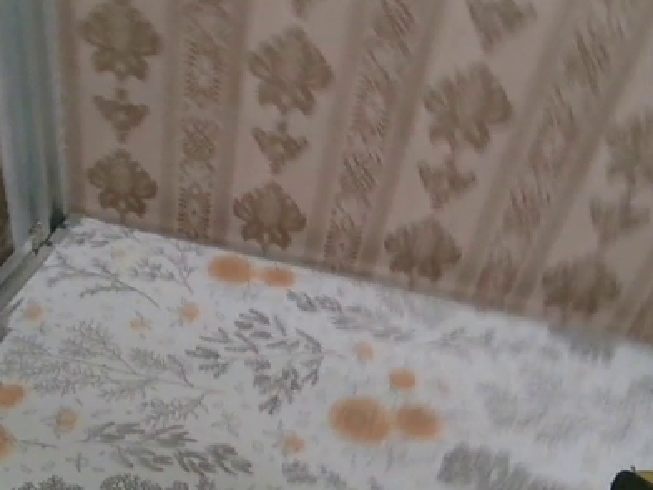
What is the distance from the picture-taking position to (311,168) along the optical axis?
1.838 feet

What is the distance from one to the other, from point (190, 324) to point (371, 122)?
0.712 feet

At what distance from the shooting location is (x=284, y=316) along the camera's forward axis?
52.0 cm

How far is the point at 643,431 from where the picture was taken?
19.16 inches

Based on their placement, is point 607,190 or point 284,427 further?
point 607,190

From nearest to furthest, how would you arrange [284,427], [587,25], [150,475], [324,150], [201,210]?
[150,475] → [284,427] → [587,25] → [324,150] → [201,210]

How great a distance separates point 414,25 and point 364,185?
0.448ft

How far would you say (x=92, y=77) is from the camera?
54.2 cm

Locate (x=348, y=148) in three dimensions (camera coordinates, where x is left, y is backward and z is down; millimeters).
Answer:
(-17, -546, -80)

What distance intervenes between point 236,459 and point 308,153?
0.264 metres

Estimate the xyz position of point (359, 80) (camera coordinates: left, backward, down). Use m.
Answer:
(-0.025, -0.514, -0.128)

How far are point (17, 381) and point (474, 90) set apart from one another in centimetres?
39.2

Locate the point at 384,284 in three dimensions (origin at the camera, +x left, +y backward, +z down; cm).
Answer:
(-5.2, -59.5, 3.7)

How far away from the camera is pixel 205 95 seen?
0.538 m

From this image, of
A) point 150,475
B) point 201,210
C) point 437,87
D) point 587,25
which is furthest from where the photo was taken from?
point 201,210

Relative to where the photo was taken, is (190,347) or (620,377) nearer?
(190,347)

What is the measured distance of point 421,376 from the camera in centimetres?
49.2

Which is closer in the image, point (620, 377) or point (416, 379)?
point (416, 379)

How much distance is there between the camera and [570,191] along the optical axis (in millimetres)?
538

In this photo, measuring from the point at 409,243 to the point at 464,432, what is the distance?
18.8 cm

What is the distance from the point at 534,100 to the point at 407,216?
0.454ft

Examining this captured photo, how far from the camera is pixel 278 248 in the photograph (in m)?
0.607

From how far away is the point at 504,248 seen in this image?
57.4 cm
